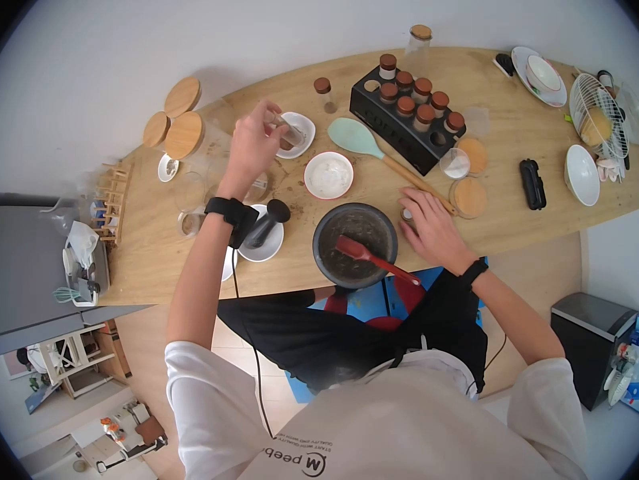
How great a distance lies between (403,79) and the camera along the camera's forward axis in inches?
13.49

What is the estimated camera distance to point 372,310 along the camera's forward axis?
992 mm

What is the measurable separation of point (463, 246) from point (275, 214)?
13.76 inches

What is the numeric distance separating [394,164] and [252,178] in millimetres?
270

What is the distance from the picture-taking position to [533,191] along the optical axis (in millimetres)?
375

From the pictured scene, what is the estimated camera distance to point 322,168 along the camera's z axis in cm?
46.6

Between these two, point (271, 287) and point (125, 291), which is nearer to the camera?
point (271, 287)

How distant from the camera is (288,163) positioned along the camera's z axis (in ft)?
1.633

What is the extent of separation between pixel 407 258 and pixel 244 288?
13.30 inches

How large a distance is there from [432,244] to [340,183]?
0.683 ft

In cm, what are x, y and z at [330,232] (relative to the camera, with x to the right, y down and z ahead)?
(1.9, -1.3, 41.7)

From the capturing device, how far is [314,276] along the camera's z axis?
0.496m

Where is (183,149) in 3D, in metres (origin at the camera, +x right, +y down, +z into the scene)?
(-0.249, -0.165, 0.377)

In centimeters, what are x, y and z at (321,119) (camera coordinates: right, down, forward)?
(0.3, -25.8, 48.2)

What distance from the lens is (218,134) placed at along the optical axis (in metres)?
0.517

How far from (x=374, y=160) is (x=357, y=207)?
137 millimetres

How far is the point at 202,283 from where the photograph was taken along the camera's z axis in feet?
0.922

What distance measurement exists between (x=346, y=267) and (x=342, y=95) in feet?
1.210

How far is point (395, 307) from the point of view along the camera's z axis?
96.5cm
